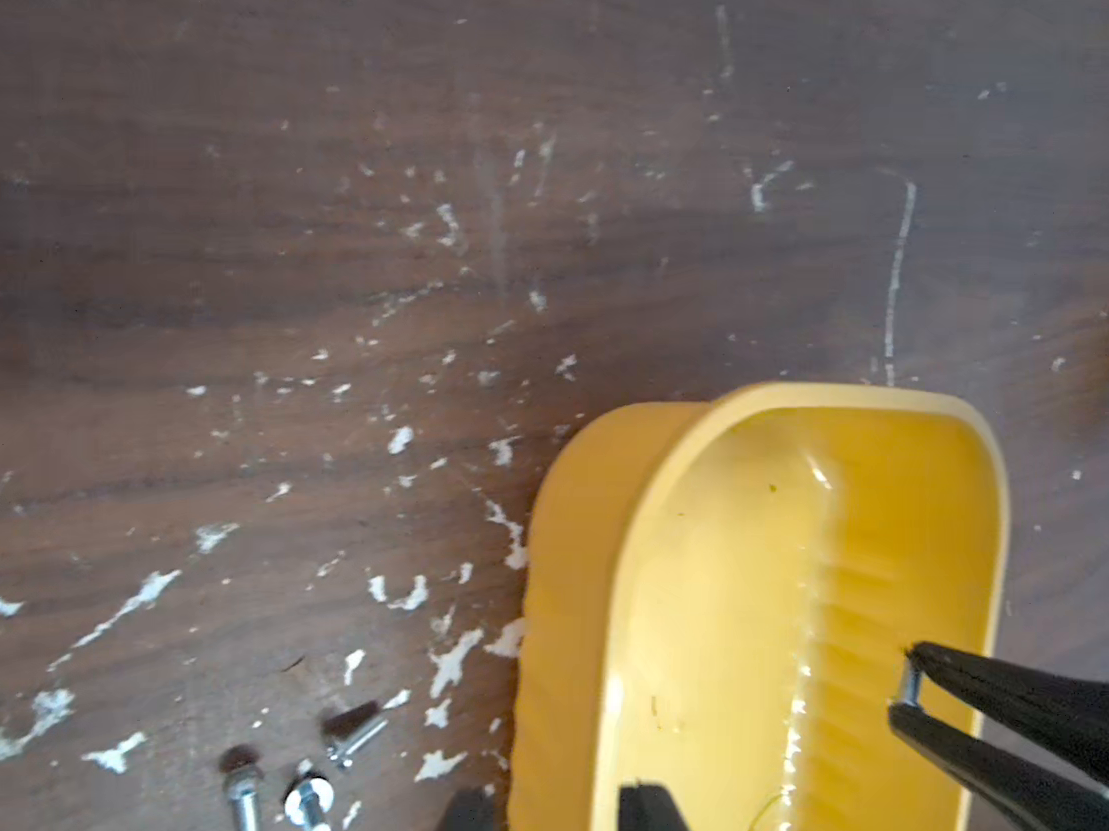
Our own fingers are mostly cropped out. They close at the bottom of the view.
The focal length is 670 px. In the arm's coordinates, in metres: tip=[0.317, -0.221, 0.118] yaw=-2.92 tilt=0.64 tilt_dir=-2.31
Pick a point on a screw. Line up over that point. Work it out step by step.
Screw: pixel (244, 779)
Going straight down, the gripper lands at: (348, 599)
Error right in the image ~ -0.029 m
Error up in the image ~ -0.037 m
Image right, in the arm's axes = (cos(yaw), sin(yaw)) = (cos(-2.92), sin(-2.92)) = (-0.976, -0.220)
Image up, in the arm's axes = (-sin(yaw), cos(yaw)) = (0.220, -0.976)
Move = error right * image right + error up * image up = -0.029 * (-0.976, -0.220) + (-0.037) * (0.220, -0.976) = (0.020, 0.042) m
Goal = tip + move = (0.317, -0.221) + (0.020, 0.042) = (0.337, -0.179) m
Distance to move = sqrt(0.020**2 + 0.042**2) = 0.047 m
Lined up before the move (within 0.02 m)? 0.047 >= 0.02, so no
